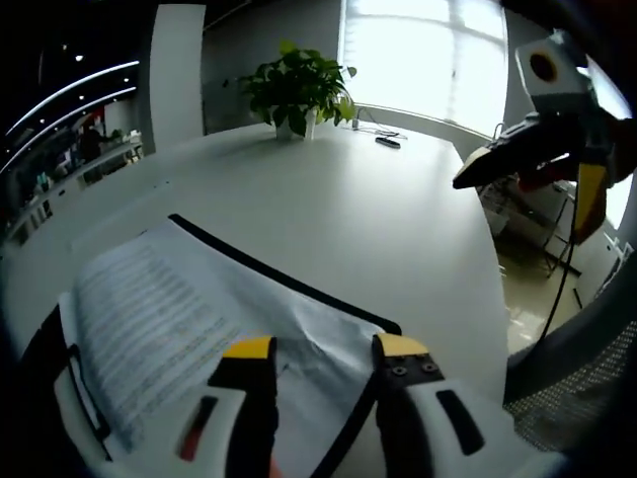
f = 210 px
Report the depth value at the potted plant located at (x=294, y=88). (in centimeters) 52.2 cm
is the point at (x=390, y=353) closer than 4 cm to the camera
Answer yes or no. no
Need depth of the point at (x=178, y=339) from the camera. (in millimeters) 111 mm
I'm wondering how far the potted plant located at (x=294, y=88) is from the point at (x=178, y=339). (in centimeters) 66.3 cm
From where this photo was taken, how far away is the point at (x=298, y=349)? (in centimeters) 11.6 cm
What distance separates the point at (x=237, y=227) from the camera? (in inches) 9.3 in
